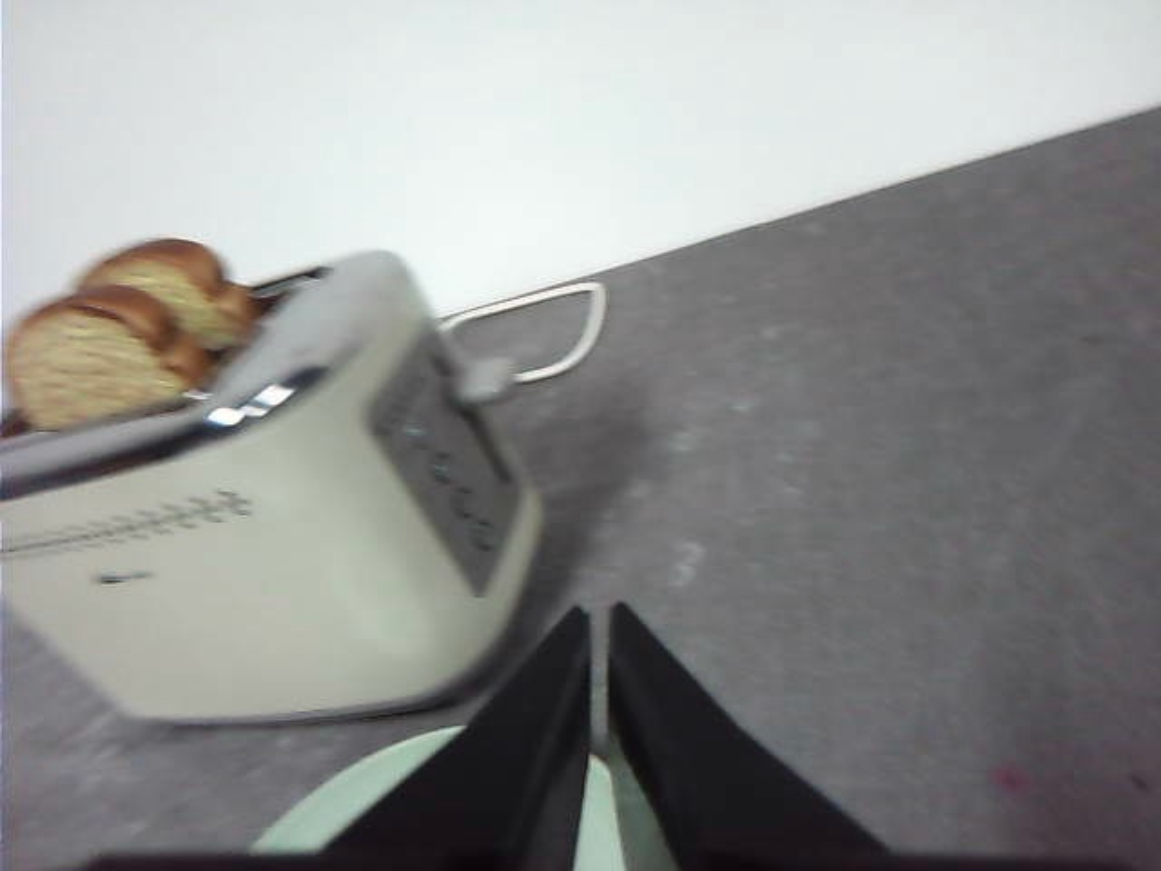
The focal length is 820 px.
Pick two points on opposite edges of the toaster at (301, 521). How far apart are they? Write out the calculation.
True span ≈ 24.5 cm
Endpoints: (70, 660), (487, 411)
Apparent span = sqrt((487 - 70)^2 + (660 - 411)^2) = 486 px
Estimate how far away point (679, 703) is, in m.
0.089
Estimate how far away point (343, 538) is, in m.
0.330
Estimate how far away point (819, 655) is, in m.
0.342
